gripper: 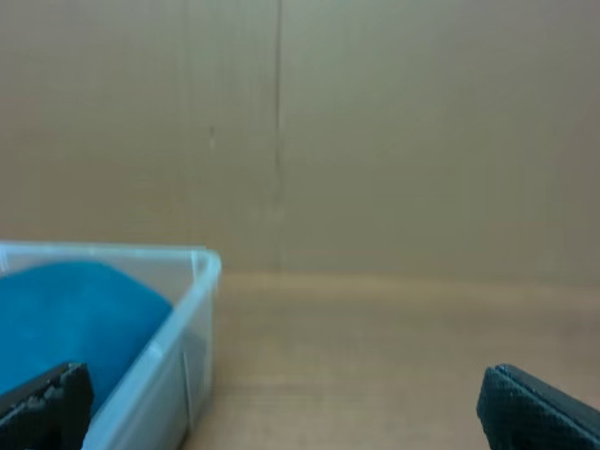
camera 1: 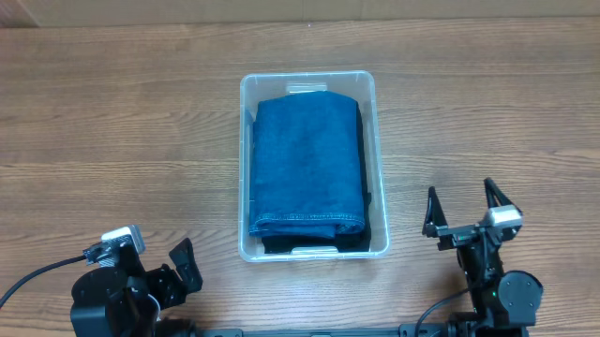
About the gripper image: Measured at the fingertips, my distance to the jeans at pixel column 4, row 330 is twenty-eight centimetres.
